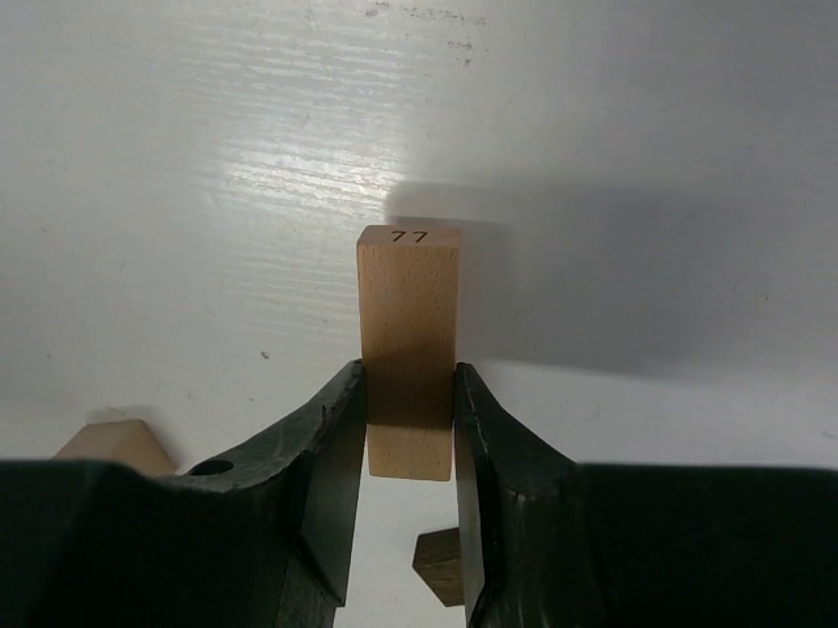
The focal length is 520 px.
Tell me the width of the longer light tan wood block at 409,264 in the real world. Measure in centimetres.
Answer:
2.4 centimetres.
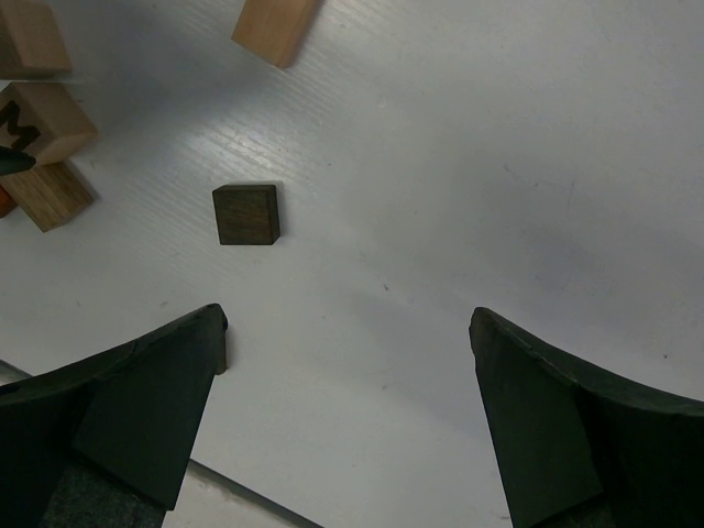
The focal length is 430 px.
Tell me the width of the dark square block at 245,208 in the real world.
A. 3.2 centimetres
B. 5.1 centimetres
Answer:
A
